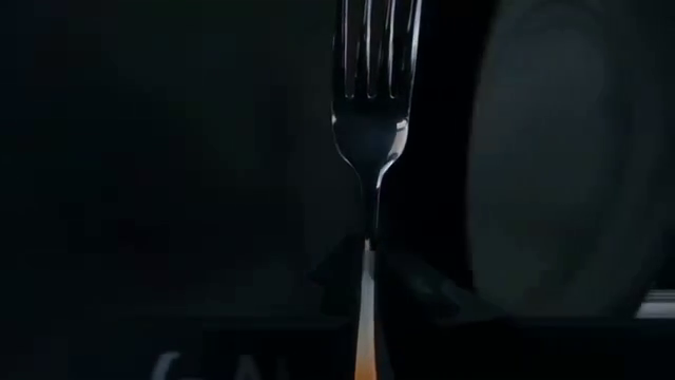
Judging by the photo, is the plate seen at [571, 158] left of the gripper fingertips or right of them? right
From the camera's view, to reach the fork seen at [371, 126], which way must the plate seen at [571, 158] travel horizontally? left
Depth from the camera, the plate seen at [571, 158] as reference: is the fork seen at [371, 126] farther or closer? closer
